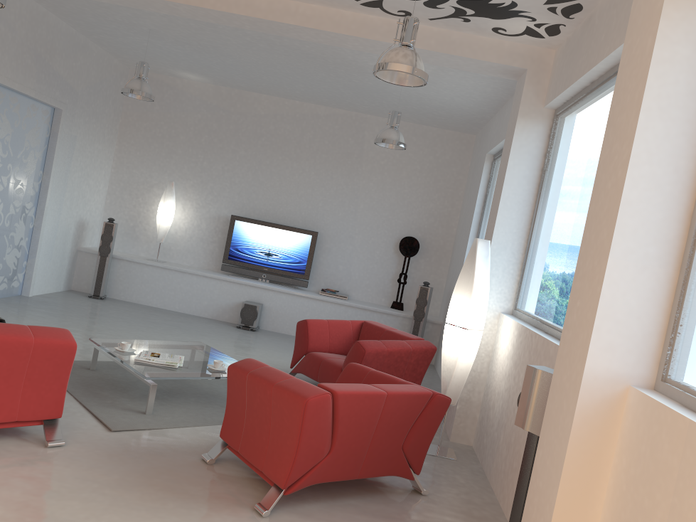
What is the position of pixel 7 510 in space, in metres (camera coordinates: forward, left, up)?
(2.98, 1.61, -1.18)

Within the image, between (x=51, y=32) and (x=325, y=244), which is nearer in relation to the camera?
(x=51, y=32)

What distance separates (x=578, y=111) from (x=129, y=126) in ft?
24.1

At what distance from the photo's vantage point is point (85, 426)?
13.8 ft

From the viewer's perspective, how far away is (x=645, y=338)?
8.79 feet

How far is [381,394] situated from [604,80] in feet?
8.43

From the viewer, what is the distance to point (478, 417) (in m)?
5.50

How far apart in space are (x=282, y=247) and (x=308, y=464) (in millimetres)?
6301

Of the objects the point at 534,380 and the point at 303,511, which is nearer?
the point at 534,380

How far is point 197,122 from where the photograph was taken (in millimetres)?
9880

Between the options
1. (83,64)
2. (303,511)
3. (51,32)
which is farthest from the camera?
(83,64)

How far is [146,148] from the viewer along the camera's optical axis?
32.6 feet

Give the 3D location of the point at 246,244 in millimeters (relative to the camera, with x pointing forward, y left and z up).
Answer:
(9653, 1556, 255)

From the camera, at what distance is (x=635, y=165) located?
2659mm

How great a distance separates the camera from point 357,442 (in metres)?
3.70

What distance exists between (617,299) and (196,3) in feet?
14.7

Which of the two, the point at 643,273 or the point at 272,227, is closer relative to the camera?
the point at 643,273

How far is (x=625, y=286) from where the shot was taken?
8.78 feet

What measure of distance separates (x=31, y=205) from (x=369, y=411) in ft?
20.6

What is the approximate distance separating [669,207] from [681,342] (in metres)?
0.57

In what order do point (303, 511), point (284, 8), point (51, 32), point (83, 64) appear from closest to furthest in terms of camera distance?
point (303, 511), point (284, 8), point (51, 32), point (83, 64)

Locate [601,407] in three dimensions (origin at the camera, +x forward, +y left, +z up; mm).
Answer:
(2695, -1087, -629)

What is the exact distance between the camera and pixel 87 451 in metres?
3.82
